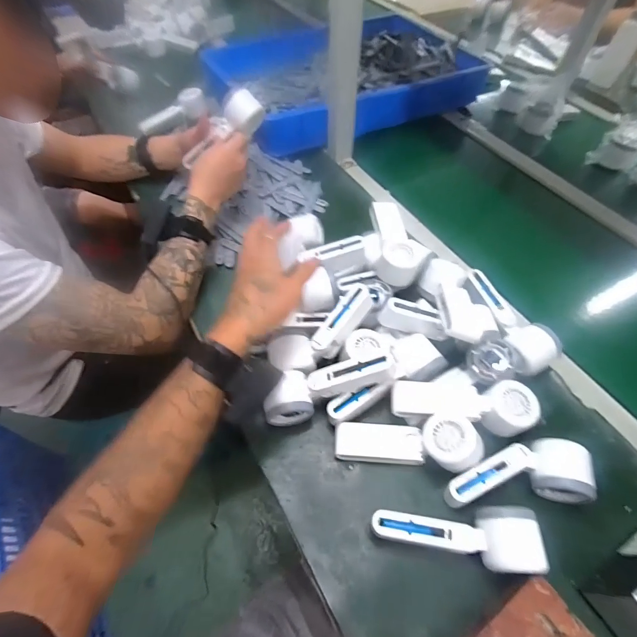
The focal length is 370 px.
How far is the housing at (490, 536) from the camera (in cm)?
38.6
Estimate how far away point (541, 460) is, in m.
0.396
